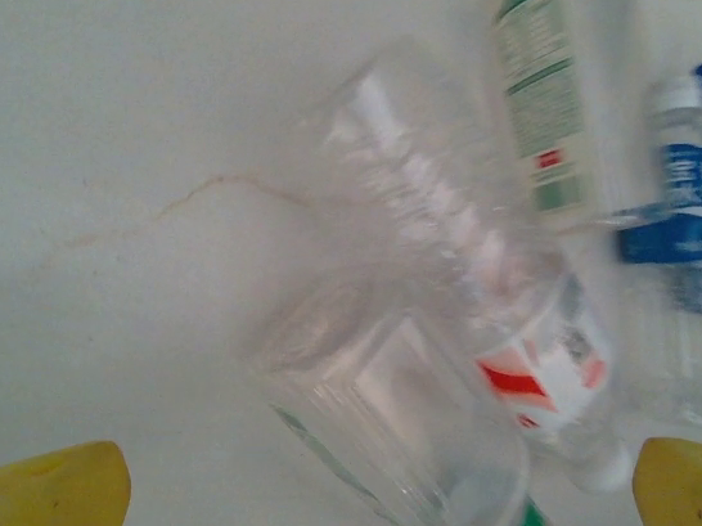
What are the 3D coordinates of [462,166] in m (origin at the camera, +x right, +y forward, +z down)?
(0.038, 0.174, -0.033)

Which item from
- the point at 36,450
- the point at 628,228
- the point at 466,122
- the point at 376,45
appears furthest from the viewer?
the point at 628,228

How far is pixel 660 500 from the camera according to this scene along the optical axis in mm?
83

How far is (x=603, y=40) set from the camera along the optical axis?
23.2 cm

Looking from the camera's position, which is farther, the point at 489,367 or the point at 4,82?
the point at 489,367

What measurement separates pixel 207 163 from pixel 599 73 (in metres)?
0.18

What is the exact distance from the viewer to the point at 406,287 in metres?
0.17

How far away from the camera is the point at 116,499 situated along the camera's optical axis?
92 millimetres

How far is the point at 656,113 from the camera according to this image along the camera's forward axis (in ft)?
1.00

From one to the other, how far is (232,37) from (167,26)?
23 millimetres

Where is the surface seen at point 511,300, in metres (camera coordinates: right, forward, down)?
(0.058, 0.180, 0.013)

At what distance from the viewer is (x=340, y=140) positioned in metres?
0.17

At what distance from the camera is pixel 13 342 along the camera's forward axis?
0.491 ft

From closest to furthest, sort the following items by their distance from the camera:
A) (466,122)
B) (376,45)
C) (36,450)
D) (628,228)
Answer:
(36,450)
(466,122)
(376,45)
(628,228)

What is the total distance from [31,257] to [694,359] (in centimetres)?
35.3

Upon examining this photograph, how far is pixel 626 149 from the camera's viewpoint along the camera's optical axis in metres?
0.23

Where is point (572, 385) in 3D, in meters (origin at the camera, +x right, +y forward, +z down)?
(0.086, 0.192, 0.048)

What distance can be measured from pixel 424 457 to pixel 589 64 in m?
0.18

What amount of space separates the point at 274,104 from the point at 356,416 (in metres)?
0.12

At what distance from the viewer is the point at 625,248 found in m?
0.31

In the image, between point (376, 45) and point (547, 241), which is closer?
point (547, 241)

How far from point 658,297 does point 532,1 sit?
208mm

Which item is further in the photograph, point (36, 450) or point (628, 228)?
point (628, 228)
